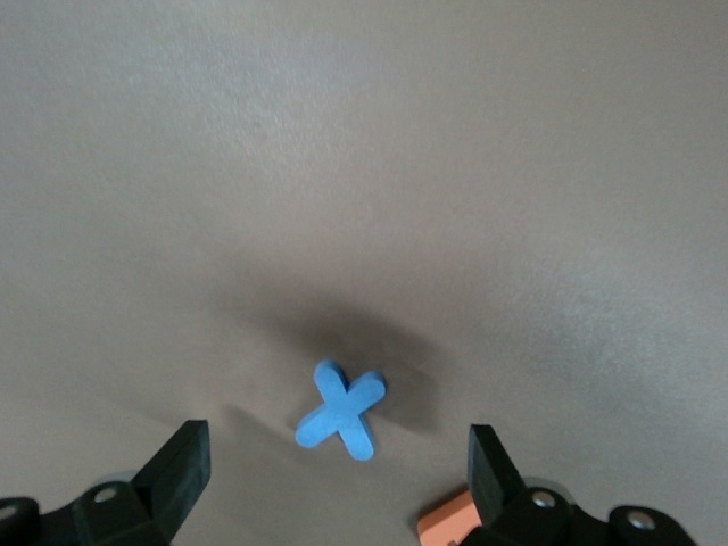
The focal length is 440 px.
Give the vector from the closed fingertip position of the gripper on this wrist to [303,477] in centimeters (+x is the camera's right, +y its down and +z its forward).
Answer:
(-1.5, 1.6, 0.8)

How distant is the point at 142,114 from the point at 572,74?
0.485ft

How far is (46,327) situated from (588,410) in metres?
0.207

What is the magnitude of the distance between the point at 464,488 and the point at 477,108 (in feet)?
0.469

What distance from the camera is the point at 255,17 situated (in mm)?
146

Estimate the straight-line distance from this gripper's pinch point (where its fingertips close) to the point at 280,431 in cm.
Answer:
2.4

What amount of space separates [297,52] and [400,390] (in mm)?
125

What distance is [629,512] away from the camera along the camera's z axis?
3.85 inches

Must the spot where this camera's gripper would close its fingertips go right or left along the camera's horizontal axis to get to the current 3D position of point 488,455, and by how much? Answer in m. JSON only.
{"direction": "right", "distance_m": 0.045}

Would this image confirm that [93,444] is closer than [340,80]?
No

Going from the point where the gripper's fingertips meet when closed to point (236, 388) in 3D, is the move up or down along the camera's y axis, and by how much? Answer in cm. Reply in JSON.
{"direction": "up", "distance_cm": 2.0}

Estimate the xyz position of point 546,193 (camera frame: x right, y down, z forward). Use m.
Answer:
(0.063, -0.030, 0.155)

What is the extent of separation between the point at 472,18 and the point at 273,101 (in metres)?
0.072

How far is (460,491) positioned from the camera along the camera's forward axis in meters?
0.173

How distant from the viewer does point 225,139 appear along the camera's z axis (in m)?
0.152

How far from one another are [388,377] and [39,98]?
156 millimetres

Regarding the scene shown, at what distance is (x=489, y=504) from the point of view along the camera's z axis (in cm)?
12.4

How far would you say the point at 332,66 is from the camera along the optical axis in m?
0.148

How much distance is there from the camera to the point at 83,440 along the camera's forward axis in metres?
0.169

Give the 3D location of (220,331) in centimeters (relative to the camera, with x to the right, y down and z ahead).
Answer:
(-5.4, 2.0, 16.3)

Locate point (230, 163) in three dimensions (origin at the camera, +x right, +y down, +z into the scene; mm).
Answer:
(-48, -40, 153)

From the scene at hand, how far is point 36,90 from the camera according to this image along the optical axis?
14.9 cm

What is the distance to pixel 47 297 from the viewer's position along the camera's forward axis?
0.526ft
